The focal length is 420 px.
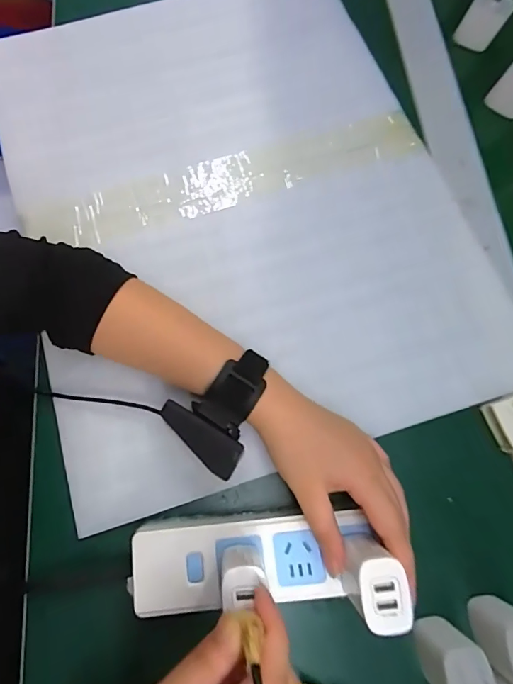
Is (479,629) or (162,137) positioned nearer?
(479,629)

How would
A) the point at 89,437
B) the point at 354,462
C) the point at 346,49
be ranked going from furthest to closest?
the point at 346,49, the point at 89,437, the point at 354,462

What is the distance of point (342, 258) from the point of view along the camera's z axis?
0.409 metres

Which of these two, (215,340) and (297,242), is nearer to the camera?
(215,340)

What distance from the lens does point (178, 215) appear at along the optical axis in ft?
1.306

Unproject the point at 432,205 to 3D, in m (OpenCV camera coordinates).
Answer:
(0.172, -0.139, 0.430)

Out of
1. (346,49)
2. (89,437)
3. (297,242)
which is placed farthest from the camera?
(346,49)

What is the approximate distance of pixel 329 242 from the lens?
0.410 meters

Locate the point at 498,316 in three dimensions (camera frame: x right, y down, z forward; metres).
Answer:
(0.219, -0.027, 0.417)

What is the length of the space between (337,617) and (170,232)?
345 mm

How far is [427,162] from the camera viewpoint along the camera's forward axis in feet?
1.438

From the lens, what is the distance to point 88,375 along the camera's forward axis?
0.363 metres

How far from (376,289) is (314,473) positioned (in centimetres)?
18.5

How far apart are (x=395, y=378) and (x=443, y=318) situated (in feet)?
0.241

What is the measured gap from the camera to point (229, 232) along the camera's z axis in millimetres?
402

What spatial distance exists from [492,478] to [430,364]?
0.099 m

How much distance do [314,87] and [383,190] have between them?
142 mm

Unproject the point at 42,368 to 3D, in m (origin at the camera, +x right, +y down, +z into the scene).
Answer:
(-0.187, 0.021, 0.356)

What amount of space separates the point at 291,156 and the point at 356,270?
0.135 metres

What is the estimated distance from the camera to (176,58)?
432 mm

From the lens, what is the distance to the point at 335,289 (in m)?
0.404

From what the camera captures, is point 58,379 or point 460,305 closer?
point 58,379

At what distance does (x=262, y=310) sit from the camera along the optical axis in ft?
1.292
